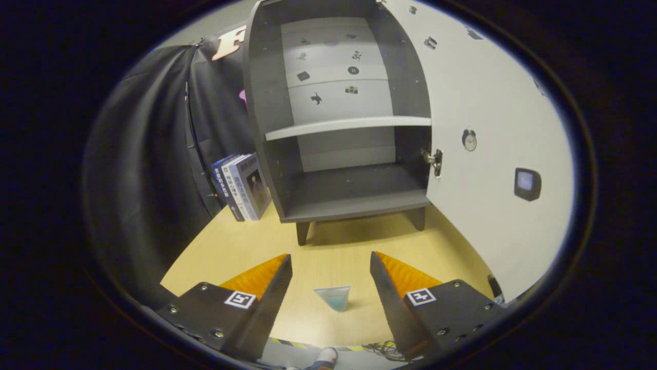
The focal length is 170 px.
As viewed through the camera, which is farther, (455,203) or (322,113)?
(322,113)

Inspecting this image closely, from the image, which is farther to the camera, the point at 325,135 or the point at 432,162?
the point at 325,135

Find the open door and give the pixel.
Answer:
(487,128)

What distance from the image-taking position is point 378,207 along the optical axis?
0.366 meters

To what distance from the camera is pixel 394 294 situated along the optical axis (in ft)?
0.248

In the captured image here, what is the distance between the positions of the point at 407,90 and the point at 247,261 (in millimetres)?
711

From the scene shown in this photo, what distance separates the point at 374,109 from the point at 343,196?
13.90 inches

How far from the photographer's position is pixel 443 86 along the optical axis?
7.00 inches

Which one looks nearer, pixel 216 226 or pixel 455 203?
pixel 455 203

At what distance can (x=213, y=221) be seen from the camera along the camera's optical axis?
24.72 inches

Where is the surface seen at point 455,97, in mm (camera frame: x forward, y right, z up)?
(166, 190, 168)

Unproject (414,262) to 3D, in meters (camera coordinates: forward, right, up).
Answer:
(0.330, 0.193, -0.190)

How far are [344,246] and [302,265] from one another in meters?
0.124

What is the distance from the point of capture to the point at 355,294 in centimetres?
28.7

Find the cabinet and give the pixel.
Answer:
(339, 118)

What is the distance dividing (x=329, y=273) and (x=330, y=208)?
177 mm

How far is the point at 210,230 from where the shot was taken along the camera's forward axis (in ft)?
1.851

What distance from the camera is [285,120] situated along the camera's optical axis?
1.372 feet

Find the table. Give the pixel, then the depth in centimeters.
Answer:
[333,246], 42.9 centimeters

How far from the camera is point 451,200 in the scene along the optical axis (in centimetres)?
25.1
